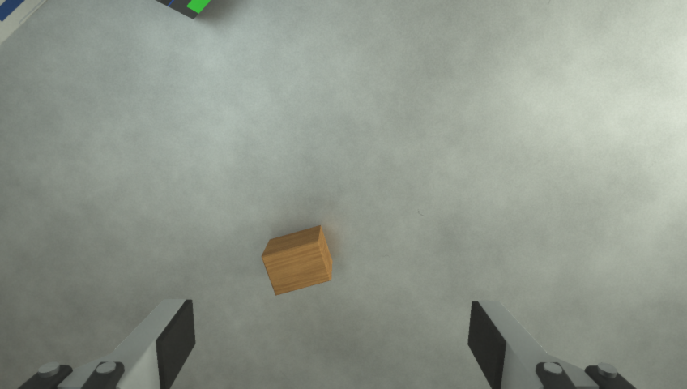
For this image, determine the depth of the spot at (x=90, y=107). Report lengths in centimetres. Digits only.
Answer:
21.6
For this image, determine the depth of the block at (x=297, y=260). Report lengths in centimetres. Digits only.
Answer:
20.9
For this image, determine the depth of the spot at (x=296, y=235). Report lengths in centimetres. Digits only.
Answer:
22.6
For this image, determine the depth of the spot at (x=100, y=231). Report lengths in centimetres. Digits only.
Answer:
23.2
